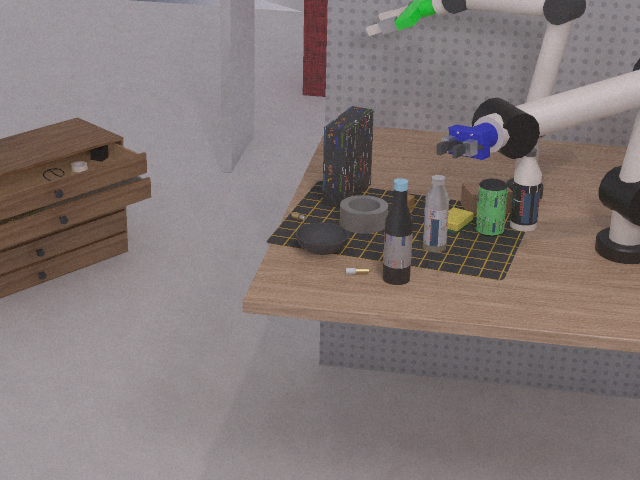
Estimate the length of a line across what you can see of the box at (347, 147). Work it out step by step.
Physical span ≈ 22.2 cm
Opposite edges: (346, 197), (349, 108)
Span in the image = √((349 - 346)² + (197 - 108)²) = 89 px
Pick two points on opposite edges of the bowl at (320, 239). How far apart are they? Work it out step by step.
Physical span ≈ 11.6 cm
Opposite edges: (296, 239), (347, 239)
Span in the image = 347 - 296 = 51 px
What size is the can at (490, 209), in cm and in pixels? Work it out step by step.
Physical span ≈ 13.3 cm
Opposite edges: (489, 235), (493, 179)
Span in the image = √((493 - 489)² + (235 - 179)²) = 56 px
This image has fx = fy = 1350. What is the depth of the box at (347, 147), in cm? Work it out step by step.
Distance = focal length · physical span / span in the image = 1350 · 22.2 / 89 = 336.7 cm
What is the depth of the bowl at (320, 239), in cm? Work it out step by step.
Distance = focal length · physical span / span in the image = 1350 · 11.6 / 51 = 307.1 cm
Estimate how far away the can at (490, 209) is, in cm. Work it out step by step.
Distance = focal length · physical span / span in the image = 1350 · 13.3 / 56 = 320.6 cm
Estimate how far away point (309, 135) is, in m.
5.939
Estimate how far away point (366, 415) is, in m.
3.904
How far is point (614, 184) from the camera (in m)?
3.015
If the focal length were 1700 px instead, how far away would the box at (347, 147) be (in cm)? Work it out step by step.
Distance = focal length · physical span / span in the image = 1700 · 22.2 / 89 = 424.0 cm
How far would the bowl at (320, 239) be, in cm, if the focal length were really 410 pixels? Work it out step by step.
Distance = focal length · physical span / span in the image = 410 · 11.6 / 51 = 93.3 cm
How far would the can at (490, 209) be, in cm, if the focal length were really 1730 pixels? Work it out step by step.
Distance = focal length · physical span / span in the image = 1730 · 13.3 / 56 = 410.9 cm
